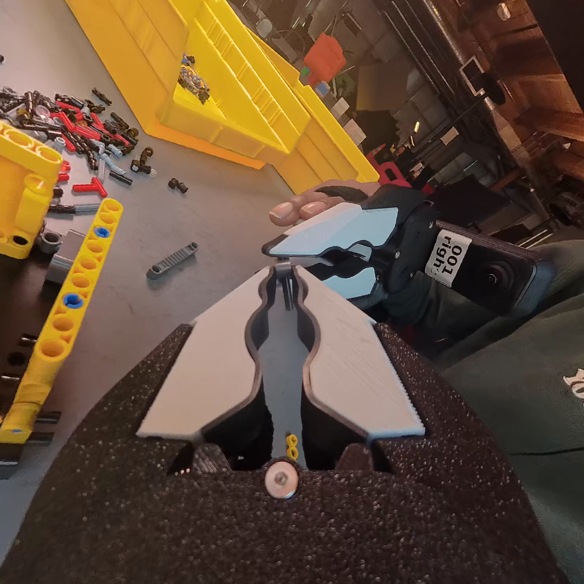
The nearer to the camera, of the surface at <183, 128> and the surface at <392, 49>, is the surface at <183, 128>.
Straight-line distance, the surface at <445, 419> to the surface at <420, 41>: 6132mm.
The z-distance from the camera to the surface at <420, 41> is 4465mm.
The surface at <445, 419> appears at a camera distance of 67mm.
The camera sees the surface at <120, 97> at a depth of 292mm.
